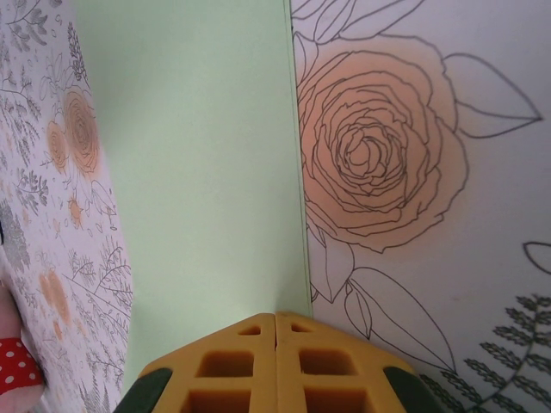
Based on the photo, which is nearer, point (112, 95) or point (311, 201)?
point (311, 201)

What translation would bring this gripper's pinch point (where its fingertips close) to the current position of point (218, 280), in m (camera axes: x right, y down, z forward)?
(-0.019, -0.011, 0.014)

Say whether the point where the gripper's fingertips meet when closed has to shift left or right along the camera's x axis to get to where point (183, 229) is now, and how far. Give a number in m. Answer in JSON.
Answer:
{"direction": "left", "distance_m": 0.032}

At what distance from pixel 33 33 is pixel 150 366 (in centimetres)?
18.1

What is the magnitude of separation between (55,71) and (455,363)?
190 millimetres

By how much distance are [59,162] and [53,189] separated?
30 millimetres

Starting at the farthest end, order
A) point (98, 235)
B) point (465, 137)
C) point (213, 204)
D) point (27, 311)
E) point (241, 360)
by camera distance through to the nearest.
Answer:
point (27, 311)
point (98, 235)
point (213, 204)
point (241, 360)
point (465, 137)

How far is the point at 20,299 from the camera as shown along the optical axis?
0.407 meters

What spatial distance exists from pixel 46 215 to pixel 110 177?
5.01 inches

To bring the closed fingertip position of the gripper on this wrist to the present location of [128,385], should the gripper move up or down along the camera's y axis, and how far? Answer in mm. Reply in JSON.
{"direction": "down", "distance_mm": 71}

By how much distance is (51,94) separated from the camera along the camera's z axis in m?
0.169

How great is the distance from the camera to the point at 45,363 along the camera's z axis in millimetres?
396

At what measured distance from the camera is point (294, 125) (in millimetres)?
73

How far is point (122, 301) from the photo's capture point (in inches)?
6.78

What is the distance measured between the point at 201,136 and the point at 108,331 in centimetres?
16.3

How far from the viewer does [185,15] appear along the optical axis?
8.8 cm

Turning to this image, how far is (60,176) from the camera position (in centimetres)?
19.1

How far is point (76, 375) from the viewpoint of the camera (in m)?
0.293

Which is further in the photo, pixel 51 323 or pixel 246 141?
pixel 51 323

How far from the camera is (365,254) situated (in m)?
0.069

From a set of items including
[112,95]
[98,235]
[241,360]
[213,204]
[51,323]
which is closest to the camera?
[241,360]

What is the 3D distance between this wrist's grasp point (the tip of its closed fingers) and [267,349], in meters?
0.023

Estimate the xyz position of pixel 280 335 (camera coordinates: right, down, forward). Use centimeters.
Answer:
(0.1, 2.9, 7.7)

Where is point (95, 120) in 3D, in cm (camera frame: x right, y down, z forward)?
(-7.5, -3.6, 14.0)

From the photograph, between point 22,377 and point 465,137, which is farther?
point 22,377

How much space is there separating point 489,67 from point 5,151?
1.096ft

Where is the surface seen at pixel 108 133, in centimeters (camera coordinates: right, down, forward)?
(-6.7, -2.9, 13.5)
